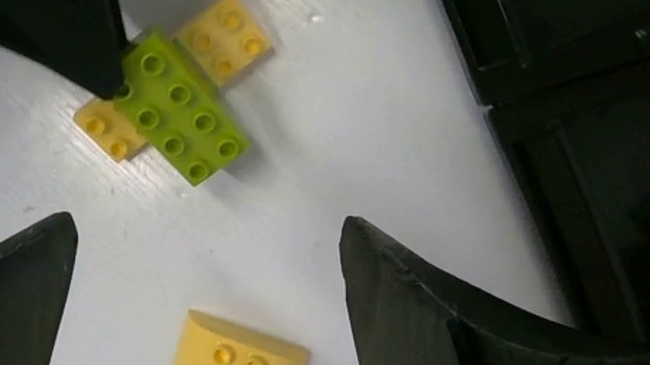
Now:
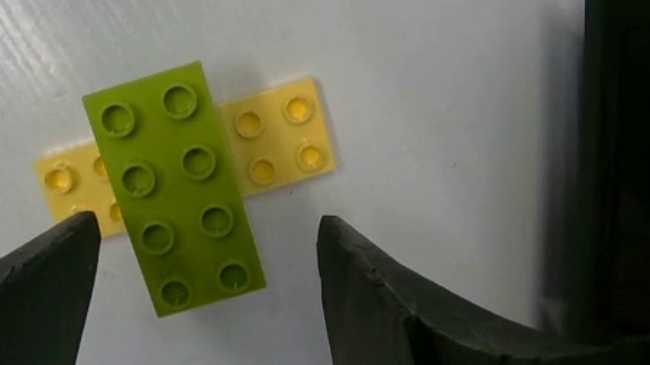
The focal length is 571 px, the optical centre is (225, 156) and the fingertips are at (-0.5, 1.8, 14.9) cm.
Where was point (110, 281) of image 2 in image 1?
[154, 178]
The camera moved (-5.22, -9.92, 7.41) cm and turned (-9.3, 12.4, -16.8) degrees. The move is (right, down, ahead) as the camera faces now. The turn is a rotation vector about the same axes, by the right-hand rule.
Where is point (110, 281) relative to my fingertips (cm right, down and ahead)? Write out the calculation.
Same point in image 1: (154, 178)
Lens distortion: small
Corrected for the turn = (154, 178) rotated by (9.3, -12.4, 16.8) degrees = (34, 43)
Shift in y = 43 - 281 = -238 px
Pixels from centre = 43 - 156 = -113 px
Depth = (focal length × move down - pixels from centre × move ahead) / shift = (571 × (-9.92) - (-113) × 7.41) / (-238) = (-5664.32 - (-837.33)) / (-238) = -4826.99 / (-238) = 20.3 cm
Right of the camera = (x - centre x) × depth / focal length = (110 - 225) × 20.3 / 571 = -4.1 cm
Down from the camera = (y - centre y) × depth / focal length = (281 - 156) × 20.3 / 571 = 4.4 cm
Offset = (right, down, depth) - fingertips = (-4.1, 4.4, 20.3) - (-0.5, 1.8, 14.9) = (-3.6, 2.6, 5.4) cm
If I closed now, would that point be between the fingertips? no
